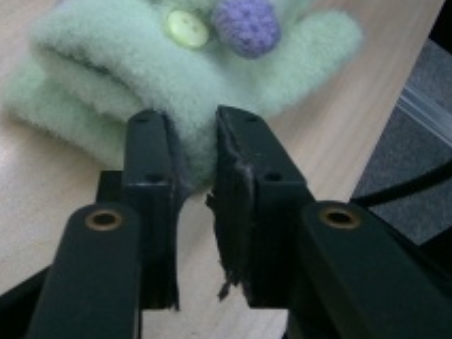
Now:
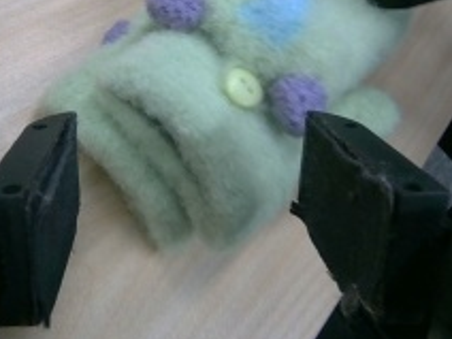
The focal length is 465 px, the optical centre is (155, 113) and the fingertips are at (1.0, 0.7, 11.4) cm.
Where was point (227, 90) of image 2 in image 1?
[171, 33]
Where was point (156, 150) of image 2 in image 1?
[112, 101]
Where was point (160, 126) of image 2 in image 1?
[111, 75]
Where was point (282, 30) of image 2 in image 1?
out of view
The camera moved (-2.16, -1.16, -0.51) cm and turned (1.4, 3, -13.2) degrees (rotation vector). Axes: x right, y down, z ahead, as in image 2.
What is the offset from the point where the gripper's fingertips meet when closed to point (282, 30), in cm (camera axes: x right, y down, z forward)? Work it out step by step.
Same point in image 1: out of view, so can't triangulate
Estimated depth: about 12.6 cm
Right of the camera = (x - centre x) * depth / focal length = (282 - 155) * 12.6 / 465 = 3.4 cm
Down from the camera = (y - centre y) * depth / focal length = (30 - 113) * 12.6 / 465 = -2.2 cm
From the fingertips = (right, down, depth) - fingertips = (3.4, -2.2, 12.6) - (1.0, 0.7, 11.4) = (2.4, -2.9, 1.2) cm
If I closed now, would that point be between the fingertips? no
